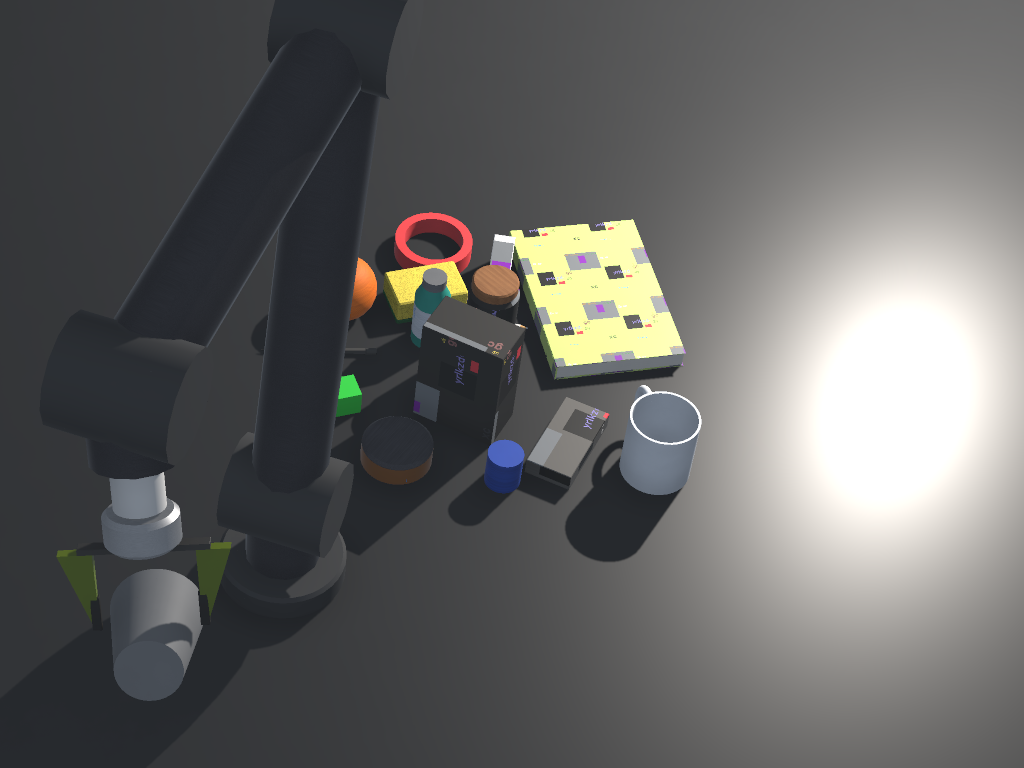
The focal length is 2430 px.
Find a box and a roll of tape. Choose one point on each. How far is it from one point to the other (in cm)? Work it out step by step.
Box: pixel (468, 370), depth ≈ 284.5 cm
Roll of tape: pixel (432, 226), depth ≈ 315.3 cm
Gap across the image ≈ 19.6 cm
Depth gap = 315.3 - 284.5 = 30.8 cm
Total distance = √(gap across the image² + depth gap²) = √(19.6² + 30.8²) = 36.5 cm
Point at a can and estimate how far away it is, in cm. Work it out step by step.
Location: (396, 450)
Opposite edges: (361, 447), (432, 453)
Size in the image = √((432 - 361)² + (453 - 447)²) = 71 px
Actual size ≈ 8.3 cm
Distance = focal length · actual size / size in the image = 2430 · 8.3 / 71 = 284.1 cm
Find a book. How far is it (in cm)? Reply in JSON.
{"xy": [595, 299], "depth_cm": 307.4}
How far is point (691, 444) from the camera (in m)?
2.84
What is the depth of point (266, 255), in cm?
309.9
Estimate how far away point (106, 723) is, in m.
2.59
